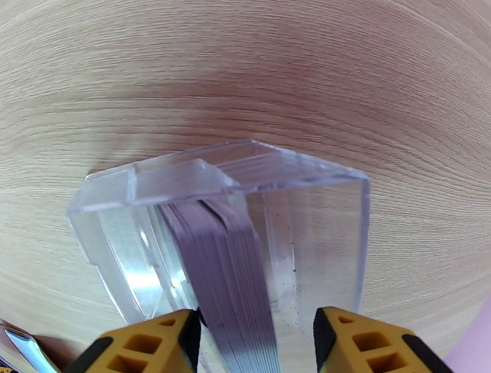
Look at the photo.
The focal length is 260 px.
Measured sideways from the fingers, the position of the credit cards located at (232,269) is 9mm left.
